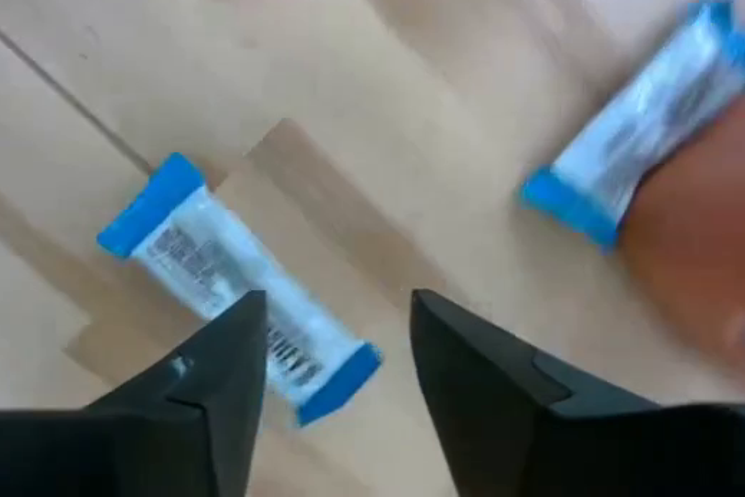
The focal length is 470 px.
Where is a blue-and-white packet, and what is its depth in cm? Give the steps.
Position in the image: (175, 231)
Opposite edges: (138, 196), (344, 403)
Apparent size = √((344 − 138)² + (403 − 196)²) = 292 px
True size ≈ 9.0 cm
Depth = focal length × true size ÷ apparent size = 470 × 9.0 ÷ 292 = 14.5 cm
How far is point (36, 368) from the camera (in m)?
0.144
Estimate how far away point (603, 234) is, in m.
0.155
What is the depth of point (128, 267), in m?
0.146
